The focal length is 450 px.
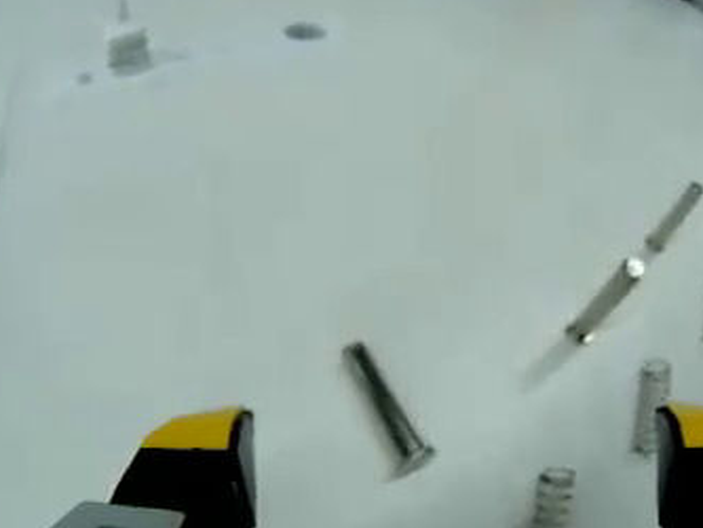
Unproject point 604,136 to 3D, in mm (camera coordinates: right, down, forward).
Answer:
(227, -113, 346)

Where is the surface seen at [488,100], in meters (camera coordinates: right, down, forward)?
(0.115, -0.140, 0.352)

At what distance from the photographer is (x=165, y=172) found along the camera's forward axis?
25.8cm

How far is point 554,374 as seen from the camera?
202mm

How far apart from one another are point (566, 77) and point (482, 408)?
15.28 inches

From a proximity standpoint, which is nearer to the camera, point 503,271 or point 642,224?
point 503,271

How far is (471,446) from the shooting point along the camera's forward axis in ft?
0.586

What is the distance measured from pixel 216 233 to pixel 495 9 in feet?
1.656

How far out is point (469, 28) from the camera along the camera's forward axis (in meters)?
0.453

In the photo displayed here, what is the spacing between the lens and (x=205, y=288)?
21.5cm

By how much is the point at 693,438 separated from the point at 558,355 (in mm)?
140

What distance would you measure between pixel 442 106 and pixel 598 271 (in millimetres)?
180

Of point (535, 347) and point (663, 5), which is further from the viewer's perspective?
point (663, 5)

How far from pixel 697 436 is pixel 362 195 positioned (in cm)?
22.0

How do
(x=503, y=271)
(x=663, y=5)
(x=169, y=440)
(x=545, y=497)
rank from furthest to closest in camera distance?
1. (x=663, y=5)
2. (x=503, y=271)
3. (x=545, y=497)
4. (x=169, y=440)

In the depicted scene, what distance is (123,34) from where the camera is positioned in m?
0.285

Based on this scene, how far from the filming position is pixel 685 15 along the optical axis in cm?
89.1

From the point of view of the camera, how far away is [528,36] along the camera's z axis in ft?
1.542

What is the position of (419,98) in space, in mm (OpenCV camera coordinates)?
(52, -133, 339)

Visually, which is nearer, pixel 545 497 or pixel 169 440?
pixel 169 440

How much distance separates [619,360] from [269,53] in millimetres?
356

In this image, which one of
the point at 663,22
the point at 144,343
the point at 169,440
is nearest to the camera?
the point at 169,440

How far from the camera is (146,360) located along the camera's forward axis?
188 millimetres
